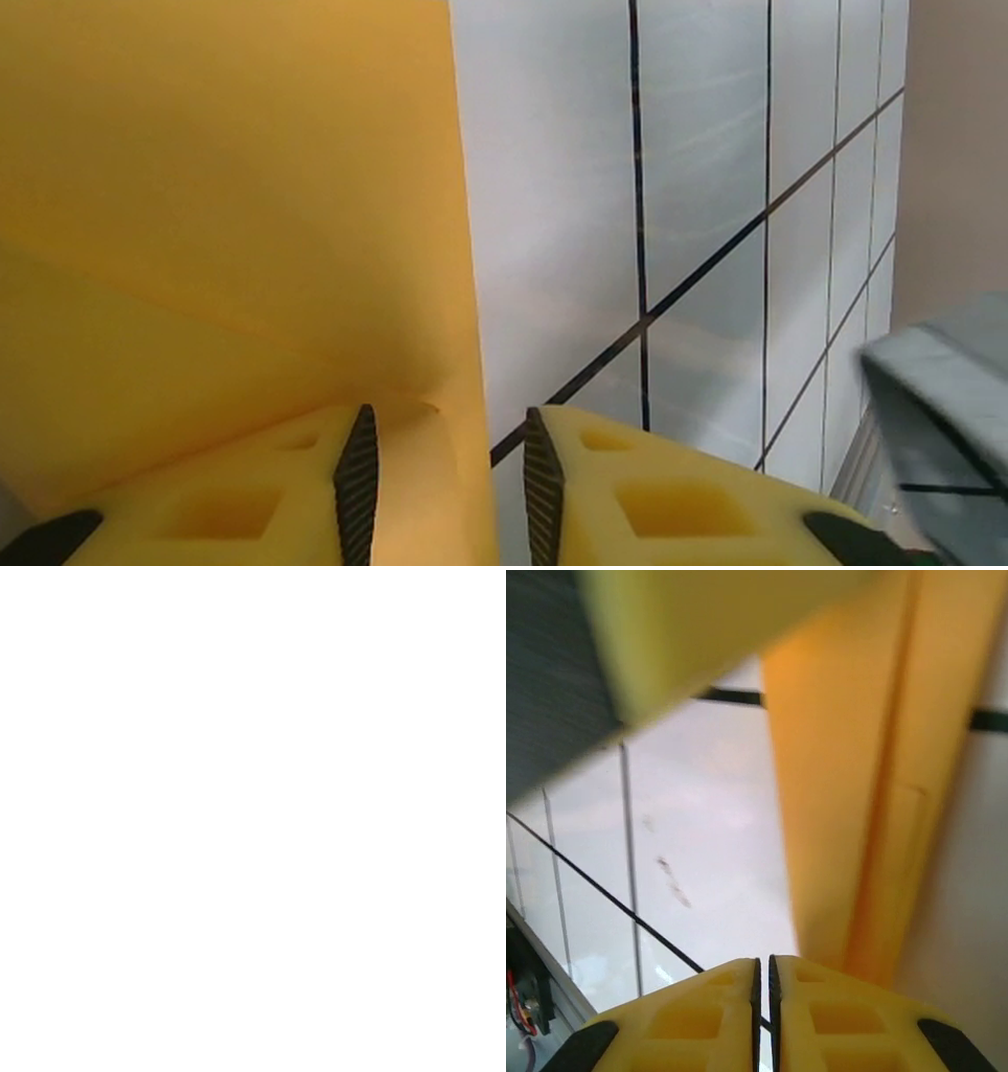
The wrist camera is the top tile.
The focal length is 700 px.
left or right of the jaws: the paper at <179, 179>
A. right
B. left
B

Please tell me the depth of the paper at <179, 179> as seen from the camera.
A. 52.7 cm
B. 27.5 cm
C. 14.3 cm
D. 7.5 cm
D

Check the wrist cam and decide if the hand goes up or down to aim at the paper at <179, 179>.
A. up
B. down
A

